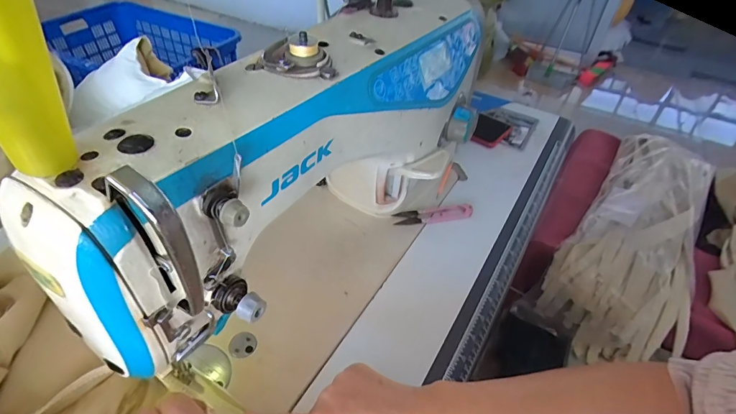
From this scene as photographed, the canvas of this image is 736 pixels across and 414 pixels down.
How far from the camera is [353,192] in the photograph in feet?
1.66

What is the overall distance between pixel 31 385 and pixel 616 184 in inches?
36.45

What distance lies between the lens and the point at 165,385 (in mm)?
307

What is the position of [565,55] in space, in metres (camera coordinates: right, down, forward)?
(1.071, -0.821, 2.184)

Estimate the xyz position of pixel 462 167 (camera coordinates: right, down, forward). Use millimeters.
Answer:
(138, -58, 587)

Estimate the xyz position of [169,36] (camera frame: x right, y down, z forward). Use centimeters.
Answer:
(-100.2, -86.0, 202.8)

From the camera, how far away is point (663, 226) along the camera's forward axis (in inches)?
29.03

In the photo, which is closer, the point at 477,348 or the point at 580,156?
the point at 477,348

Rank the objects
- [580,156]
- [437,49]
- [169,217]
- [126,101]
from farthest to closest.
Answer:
[580,156] → [126,101] → [437,49] → [169,217]

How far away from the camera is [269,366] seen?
0.36 m

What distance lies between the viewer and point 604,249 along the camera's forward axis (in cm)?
68.8

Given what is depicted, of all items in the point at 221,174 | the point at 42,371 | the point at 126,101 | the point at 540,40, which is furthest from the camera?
the point at 540,40

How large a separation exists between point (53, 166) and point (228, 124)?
8.7 cm

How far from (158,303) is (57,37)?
220.9 cm

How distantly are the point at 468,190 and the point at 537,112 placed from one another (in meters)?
0.26

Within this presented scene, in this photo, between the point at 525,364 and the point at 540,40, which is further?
the point at 540,40

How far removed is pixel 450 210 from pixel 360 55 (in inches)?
9.34

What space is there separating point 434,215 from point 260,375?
0.27 metres

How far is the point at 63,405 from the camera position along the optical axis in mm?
293

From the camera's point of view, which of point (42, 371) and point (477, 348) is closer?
point (42, 371)

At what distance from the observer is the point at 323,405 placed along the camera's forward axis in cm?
27.4

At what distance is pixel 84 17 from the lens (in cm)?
201.4

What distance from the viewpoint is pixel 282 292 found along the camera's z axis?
427mm
